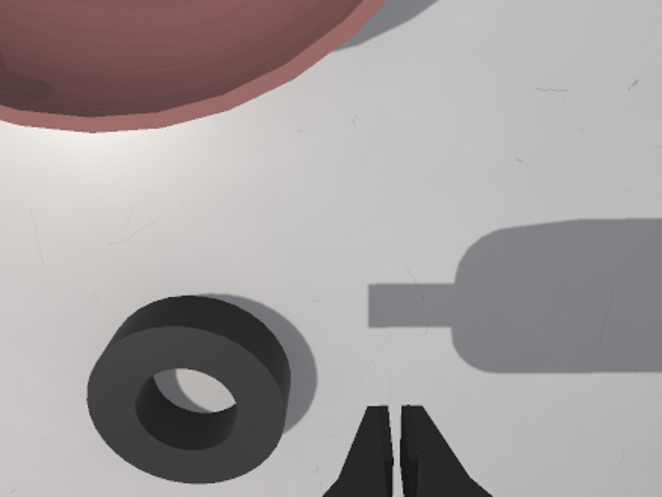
From the look of it, the spot at x=38, y=162 is 178 millimeters from the camera.
From the look of it, the spot at x=591, y=58 is 161 millimeters from the camera.
From the look of it, the spot at x=650, y=256 is 183 millimeters from the camera.
From the look of it, the spot at x=543, y=129 is 169 millimeters from the camera.
From the look of it, the spot at x=553, y=134 is 169 millimeters from the camera.
From the look of it, the spot at x=3, y=303 is 197 millimeters from the camera.
